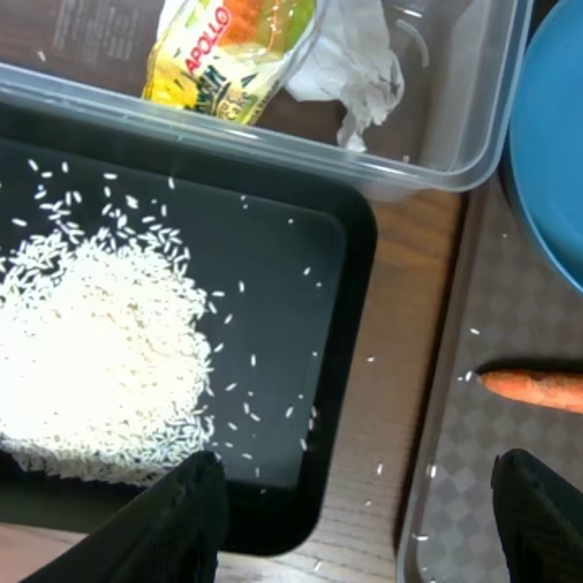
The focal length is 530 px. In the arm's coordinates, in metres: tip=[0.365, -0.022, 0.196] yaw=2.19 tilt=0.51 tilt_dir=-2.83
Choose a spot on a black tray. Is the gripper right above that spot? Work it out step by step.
Black tray: at (295, 323)
Where the gripper would land: (292, 362)
Error right in the image ≈ 0.002 m
Error up in the image ≈ 0.022 m
Image right, in the arm's axes = (cos(yaw), sin(yaw)) = (cos(2.19), sin(2.19)) = (-0.580, 0.814)
Image up, in the arm's axes = (-sin(yaw), cos(yaw)) = (-0.814, -0.580)
Move = error right · image right + error up · image up = 0.002 · (-0.580, 0.814) + 0.022 · (-0.814, -0.580) = (-0.019, -0.011) m
Target = tip + move = (0.365, -0.022) + (-0.019, -0.011) = (0.346, -0.033) m
Length of the move = √((-0.019)² + (-0.011)²) = 0.022 m
Lined up (within 0.02 m)? 0.022 ≥ 0.02, so no
